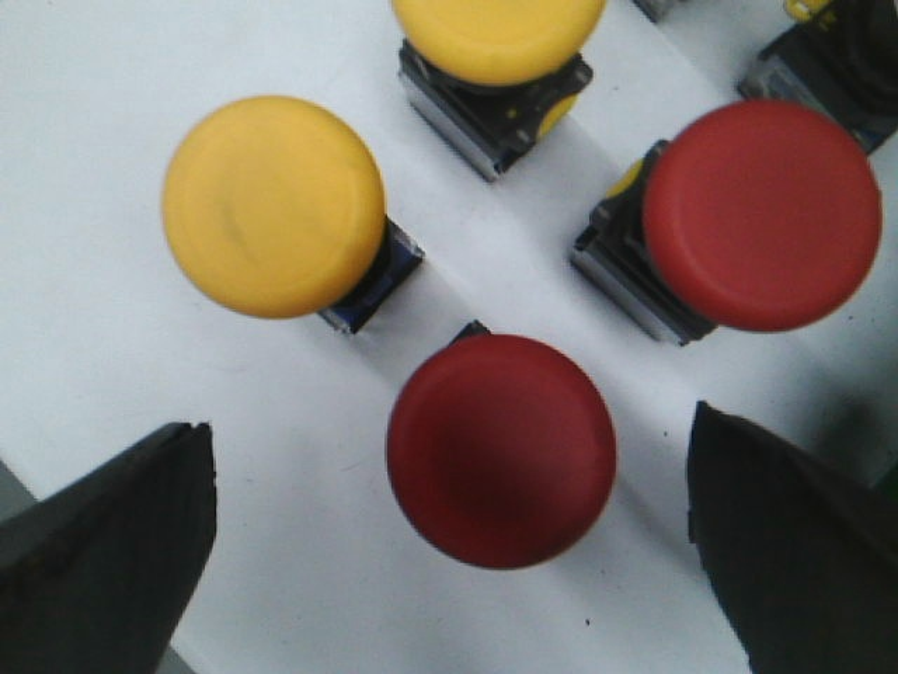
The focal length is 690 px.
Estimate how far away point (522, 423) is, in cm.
11.3
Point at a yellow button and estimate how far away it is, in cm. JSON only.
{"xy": [272, 200], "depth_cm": 11.5}
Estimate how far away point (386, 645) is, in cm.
18.3
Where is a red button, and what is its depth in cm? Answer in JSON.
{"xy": [503, 459], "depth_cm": 11.3}
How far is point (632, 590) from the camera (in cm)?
18.3
